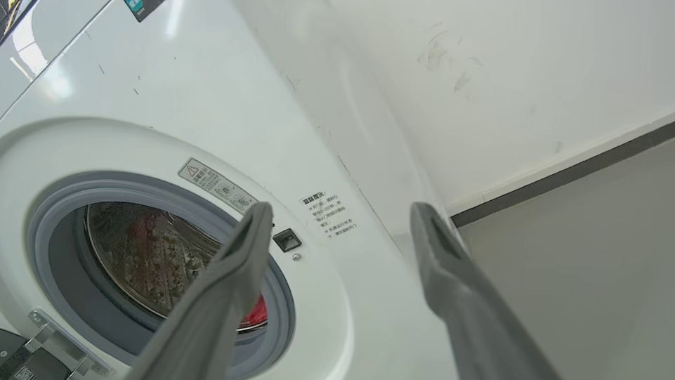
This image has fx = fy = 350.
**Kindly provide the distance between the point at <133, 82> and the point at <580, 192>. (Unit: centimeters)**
96

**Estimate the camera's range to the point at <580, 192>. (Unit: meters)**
0.85

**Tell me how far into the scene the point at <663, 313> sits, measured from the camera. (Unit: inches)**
21

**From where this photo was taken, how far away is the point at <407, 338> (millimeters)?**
376

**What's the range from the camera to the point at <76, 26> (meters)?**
0.26

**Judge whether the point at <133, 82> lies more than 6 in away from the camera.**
Yes.

